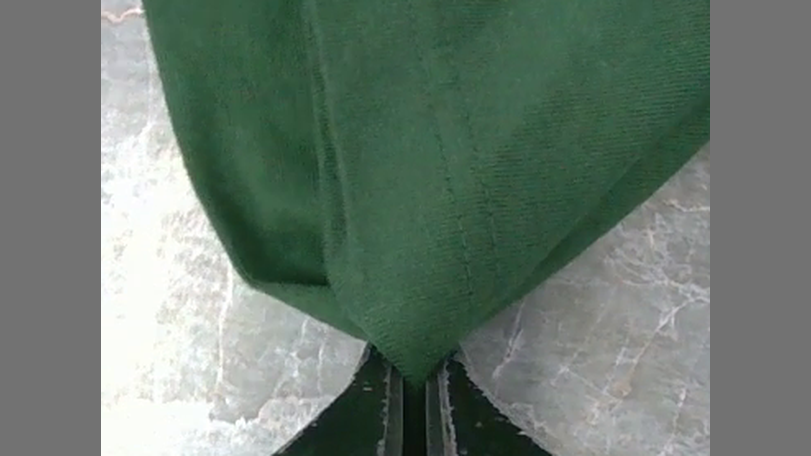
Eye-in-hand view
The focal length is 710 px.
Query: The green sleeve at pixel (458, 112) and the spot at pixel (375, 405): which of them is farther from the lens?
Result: green sleeve at pixel (458, 112)
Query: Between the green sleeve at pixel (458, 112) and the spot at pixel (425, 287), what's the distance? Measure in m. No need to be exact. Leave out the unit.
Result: 0.03
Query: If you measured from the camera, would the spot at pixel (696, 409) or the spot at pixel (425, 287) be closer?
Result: spot at pixel (425, 287)
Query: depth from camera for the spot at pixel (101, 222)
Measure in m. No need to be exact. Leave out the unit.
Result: 0.15
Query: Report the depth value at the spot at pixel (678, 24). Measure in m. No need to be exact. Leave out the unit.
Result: 0.14
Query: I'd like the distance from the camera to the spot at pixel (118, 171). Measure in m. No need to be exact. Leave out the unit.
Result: 0.15
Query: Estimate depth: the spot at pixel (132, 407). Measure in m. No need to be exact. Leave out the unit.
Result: 0.15
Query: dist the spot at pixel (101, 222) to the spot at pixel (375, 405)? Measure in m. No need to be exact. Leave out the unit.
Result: 0.08
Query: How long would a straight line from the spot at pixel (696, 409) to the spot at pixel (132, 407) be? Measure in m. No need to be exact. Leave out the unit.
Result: 0.12
